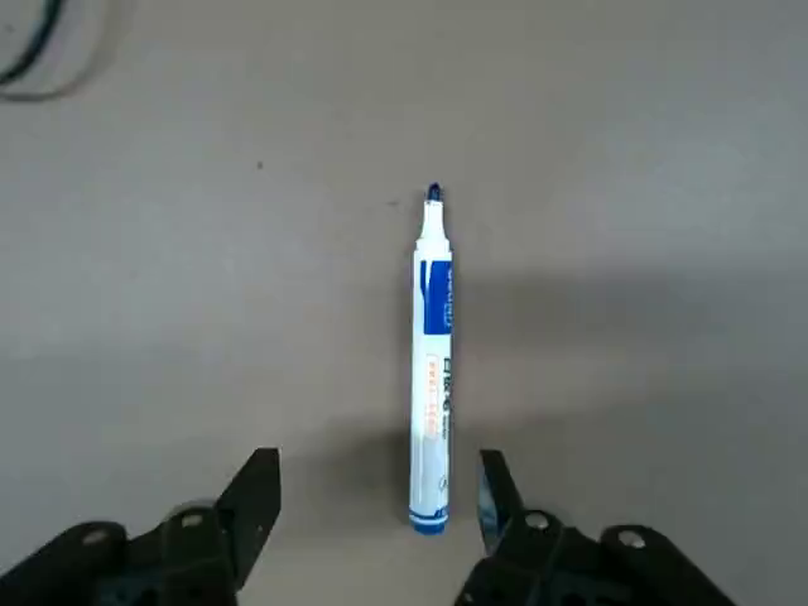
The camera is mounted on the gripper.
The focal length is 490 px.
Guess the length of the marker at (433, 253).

approx. 0.136 m

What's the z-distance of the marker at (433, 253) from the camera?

approx. 0.185 m

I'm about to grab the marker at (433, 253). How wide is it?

approx. 0.014 m

